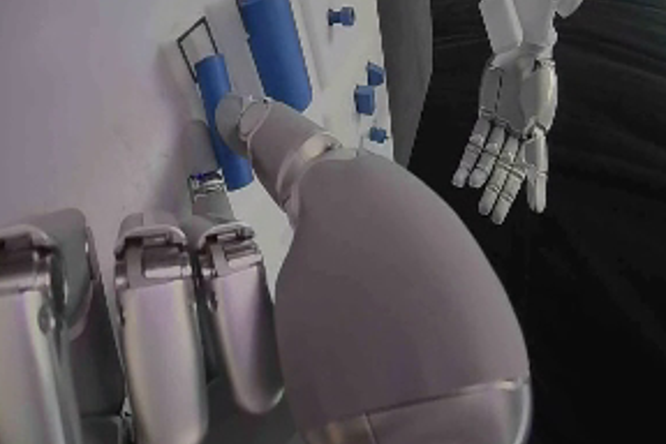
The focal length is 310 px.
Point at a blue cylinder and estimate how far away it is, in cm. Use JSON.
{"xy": [267, 8], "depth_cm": 14.6}
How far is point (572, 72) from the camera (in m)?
0.967
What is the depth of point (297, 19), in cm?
20.8
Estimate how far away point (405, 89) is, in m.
0.489
